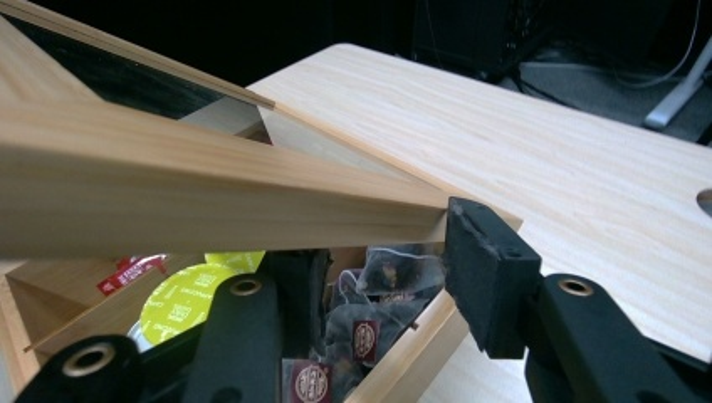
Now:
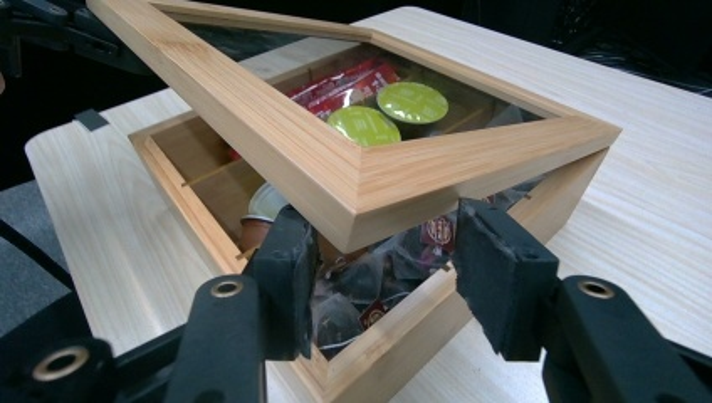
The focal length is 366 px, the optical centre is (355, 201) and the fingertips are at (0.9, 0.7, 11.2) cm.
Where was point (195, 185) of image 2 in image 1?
[43, 345]
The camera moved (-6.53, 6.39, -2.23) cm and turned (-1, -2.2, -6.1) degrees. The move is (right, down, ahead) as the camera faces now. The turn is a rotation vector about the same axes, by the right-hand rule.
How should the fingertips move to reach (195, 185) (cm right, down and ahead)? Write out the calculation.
Match in image 1: (43, 345)
Lens distortion: small
Without the rotation = (43, 345) rotated by (1, 2.2, 6.1) degrees = (56, 301)
Shift in x = 56 − 195 = -139 px
Pixels from centre = 56 − 355 = -299 px
Depth = (focal length × move right − pixels from centre × move ahead) / shift = (366 × (-6.53) − (-299) × (-2.23)) / (-139) = (-2389.98 − 666.77) / (-139) = -3056.75 / (-139) = 22.0 cm
Right of the camera = (x − centre x) × depth / focal length = (195 − 355) × 22.0 / 366 = -9.6 cm
Down from the camera = (y − centre y) × depth / focal length = (185 − 201) × 22.0 / 366 = -1.0 cm
From the fingertips = (right, down, depth) − fingertips = (-9.6, -1.0, 22.0) − (0.9, 0.7, 11.2) = (-10.5, -1.7, 10.8) cm
If I closed now, would that point be between the fingertips? no
